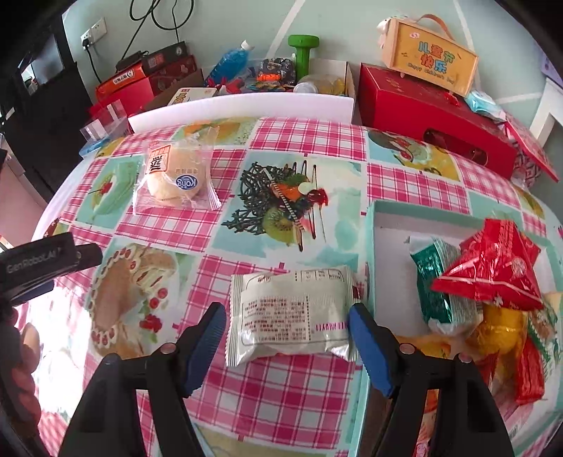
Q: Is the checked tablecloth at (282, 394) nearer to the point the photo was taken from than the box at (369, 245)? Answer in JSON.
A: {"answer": true}
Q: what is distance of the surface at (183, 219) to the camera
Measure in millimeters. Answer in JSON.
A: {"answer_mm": 186}
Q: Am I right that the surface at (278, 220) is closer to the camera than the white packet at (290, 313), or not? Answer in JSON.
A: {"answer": false}
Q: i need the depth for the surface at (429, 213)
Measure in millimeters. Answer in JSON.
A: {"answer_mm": 146}
